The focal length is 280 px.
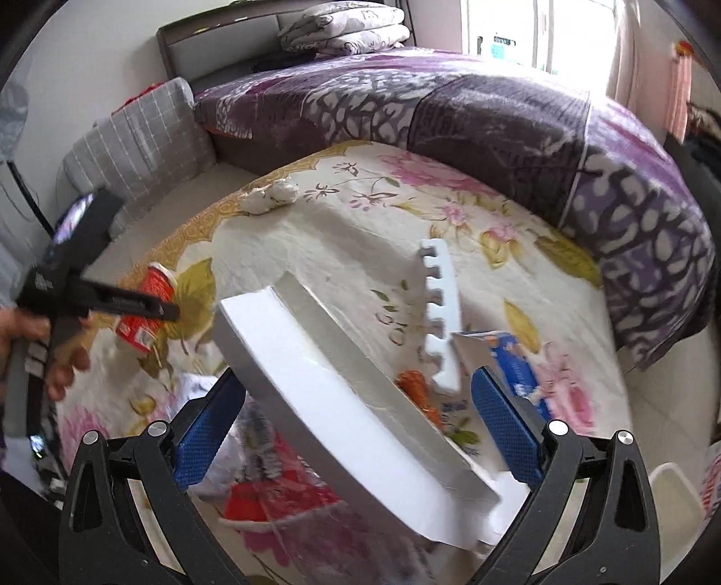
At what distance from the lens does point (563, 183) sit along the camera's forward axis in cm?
26.4

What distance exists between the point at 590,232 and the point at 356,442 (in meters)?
0.37

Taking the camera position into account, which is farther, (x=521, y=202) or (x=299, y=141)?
(x=299, y=141)

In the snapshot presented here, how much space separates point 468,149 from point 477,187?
68mm

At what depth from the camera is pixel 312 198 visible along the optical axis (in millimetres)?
320

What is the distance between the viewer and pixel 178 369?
8.36 inches

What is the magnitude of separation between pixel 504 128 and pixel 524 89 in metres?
0.26

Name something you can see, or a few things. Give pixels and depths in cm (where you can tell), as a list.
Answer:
- notched white foam strip (440, 315): 17.7 cm
- purple quilt (518, 117): 28.3 cm
- crumpled white tissue (271, 198): 31.7 cm
- white bin (676, 491)

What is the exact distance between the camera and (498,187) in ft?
1.08

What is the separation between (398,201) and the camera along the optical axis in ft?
0.99

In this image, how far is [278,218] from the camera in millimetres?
321

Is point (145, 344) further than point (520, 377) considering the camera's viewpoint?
Yes

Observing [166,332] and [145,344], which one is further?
[166,332]

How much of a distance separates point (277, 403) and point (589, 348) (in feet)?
0.86

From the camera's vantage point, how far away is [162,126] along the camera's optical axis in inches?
32.14

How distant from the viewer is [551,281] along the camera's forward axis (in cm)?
22.5

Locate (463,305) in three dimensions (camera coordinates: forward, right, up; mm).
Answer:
(216, 84, -10)

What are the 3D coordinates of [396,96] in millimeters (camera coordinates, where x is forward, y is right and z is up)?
(383, 60, 337)
